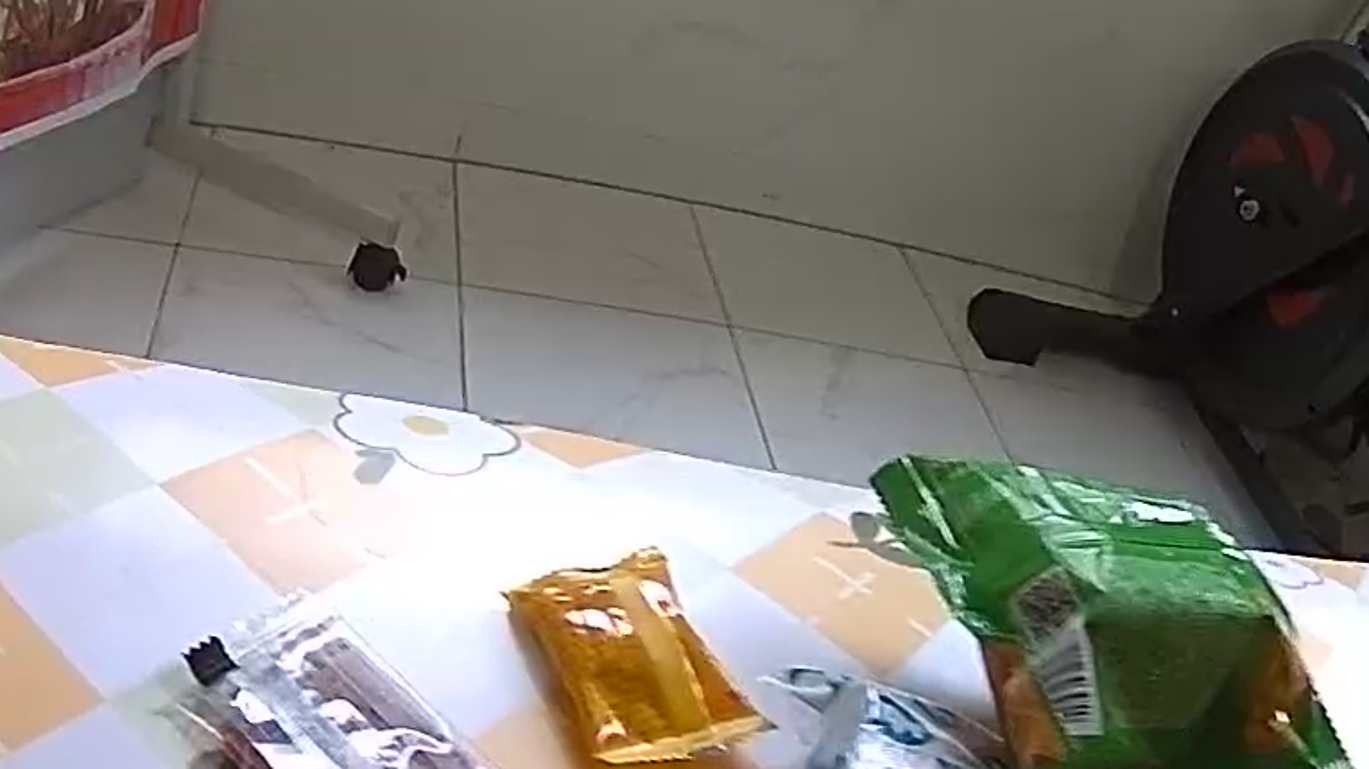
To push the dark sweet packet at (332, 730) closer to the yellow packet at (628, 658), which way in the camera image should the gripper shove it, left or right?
right
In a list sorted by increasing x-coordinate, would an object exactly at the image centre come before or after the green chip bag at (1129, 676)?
before
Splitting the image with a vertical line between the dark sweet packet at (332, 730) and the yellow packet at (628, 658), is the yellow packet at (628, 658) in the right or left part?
right
